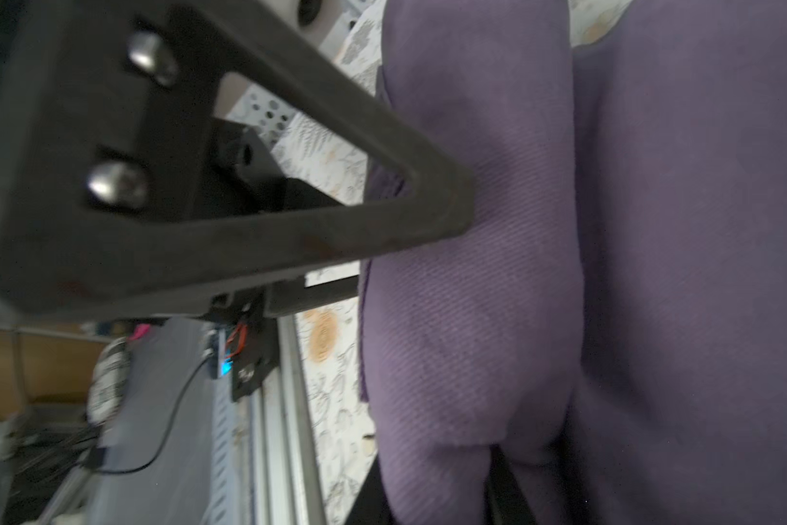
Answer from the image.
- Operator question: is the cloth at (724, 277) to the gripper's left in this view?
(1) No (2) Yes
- (1)
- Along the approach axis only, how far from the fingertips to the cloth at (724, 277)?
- 0.018 meters
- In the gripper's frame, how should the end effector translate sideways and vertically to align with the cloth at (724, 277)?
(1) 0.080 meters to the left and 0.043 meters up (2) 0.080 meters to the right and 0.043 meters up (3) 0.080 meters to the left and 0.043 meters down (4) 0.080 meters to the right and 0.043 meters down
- (2)
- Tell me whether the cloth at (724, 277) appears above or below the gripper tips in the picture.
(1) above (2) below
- (1)
